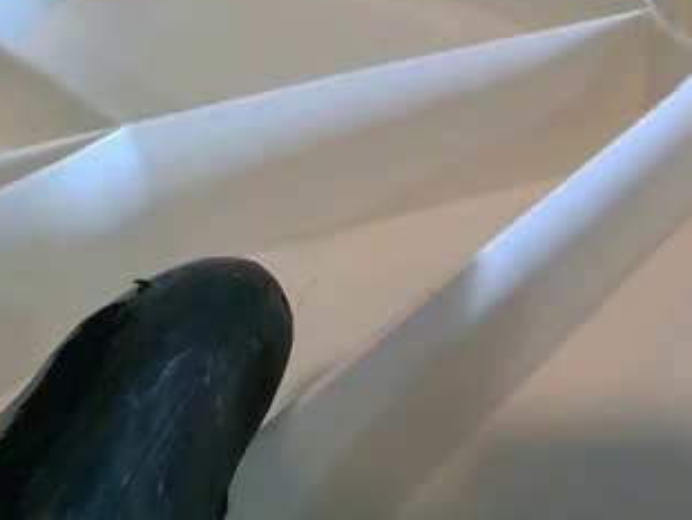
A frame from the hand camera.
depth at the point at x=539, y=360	0.138 m
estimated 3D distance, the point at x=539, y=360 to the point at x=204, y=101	0.106 m
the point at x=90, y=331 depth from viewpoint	0.079 m
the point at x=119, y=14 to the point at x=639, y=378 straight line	0.177 m
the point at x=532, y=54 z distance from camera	0.158 m
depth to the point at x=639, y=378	0.133 m
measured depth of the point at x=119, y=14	0.248 m
